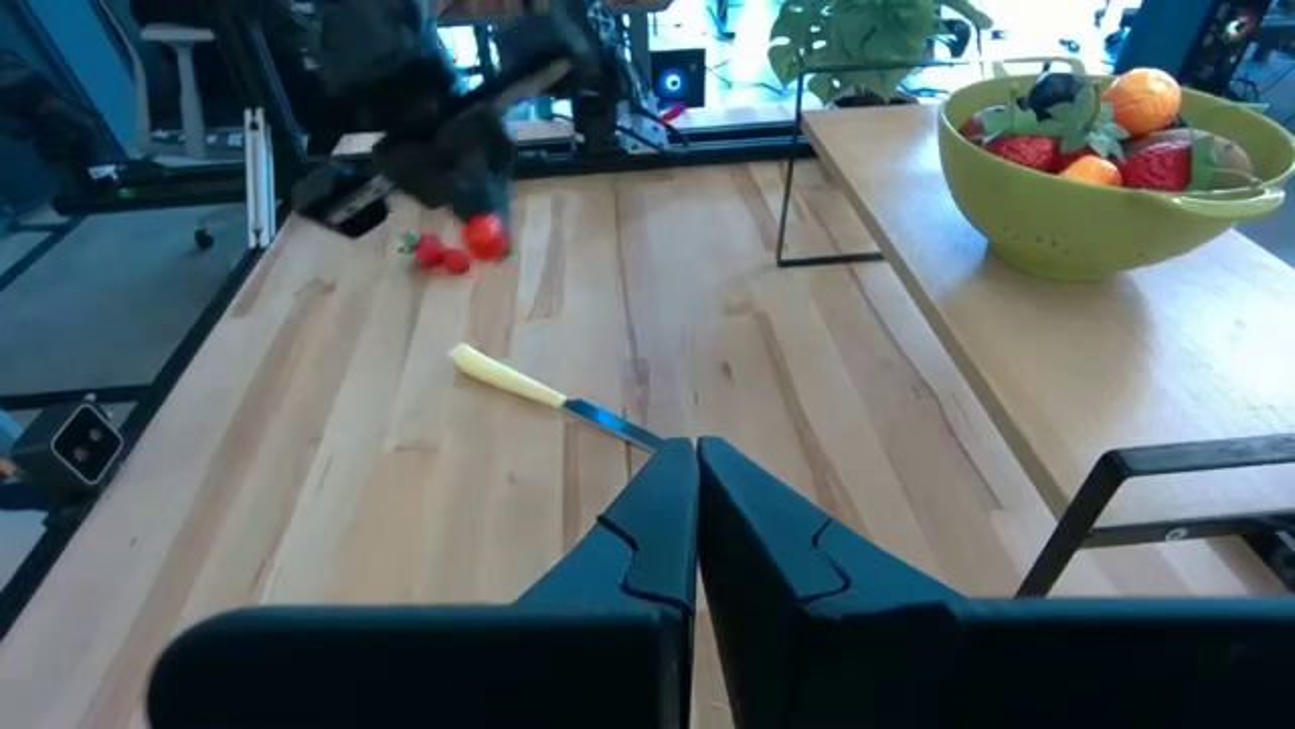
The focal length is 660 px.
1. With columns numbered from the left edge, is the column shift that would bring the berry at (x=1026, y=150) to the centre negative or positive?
negative
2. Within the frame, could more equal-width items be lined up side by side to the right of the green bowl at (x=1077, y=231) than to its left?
no
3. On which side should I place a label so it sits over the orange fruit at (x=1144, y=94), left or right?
right
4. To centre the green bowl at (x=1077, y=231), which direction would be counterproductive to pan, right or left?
left
